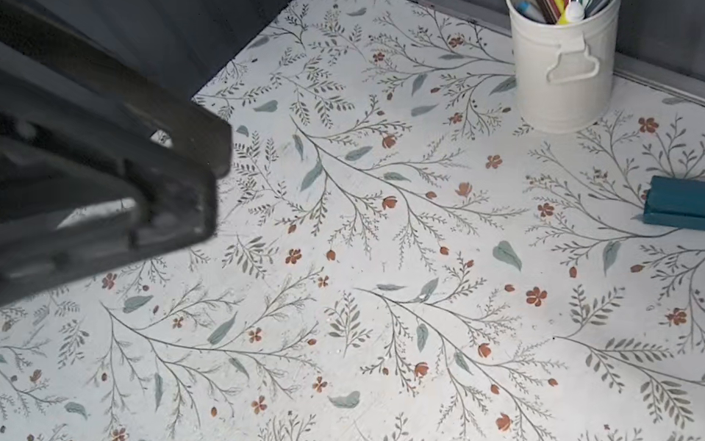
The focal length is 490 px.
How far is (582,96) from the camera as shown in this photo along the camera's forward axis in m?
0.424

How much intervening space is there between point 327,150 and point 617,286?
32.9 centimetres

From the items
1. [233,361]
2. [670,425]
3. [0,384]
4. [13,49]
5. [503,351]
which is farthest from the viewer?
[0,384]

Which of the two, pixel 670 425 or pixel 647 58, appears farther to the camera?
pixel 647 58

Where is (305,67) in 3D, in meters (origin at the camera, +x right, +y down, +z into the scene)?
(-0.050, -0.171, 0.650)

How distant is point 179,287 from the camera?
1.744ft

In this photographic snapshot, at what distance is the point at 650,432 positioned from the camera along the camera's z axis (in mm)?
301

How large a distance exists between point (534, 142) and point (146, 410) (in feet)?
1.397

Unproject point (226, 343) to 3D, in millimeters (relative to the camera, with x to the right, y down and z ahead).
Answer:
(-111, 108, 475)

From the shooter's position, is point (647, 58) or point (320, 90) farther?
point (320, 90)

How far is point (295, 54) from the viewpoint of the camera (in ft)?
2.202

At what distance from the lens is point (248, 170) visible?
23.14 inches

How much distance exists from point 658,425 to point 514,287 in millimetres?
147

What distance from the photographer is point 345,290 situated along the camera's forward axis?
457 mm

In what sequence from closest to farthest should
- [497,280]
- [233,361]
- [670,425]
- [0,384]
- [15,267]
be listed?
[15,267] < [670,425] < [497,280] < [233,361] < [0,384]

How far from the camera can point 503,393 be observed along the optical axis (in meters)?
0.355

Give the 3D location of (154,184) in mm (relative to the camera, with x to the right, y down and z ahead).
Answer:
(-38, -6, 110)

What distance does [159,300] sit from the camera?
531 mm

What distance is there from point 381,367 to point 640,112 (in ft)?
1.081

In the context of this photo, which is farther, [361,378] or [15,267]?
[361,378]

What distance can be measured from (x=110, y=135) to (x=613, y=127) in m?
0.453

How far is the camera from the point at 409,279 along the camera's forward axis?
1.440ft

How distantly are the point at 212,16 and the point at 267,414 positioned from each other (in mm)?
528
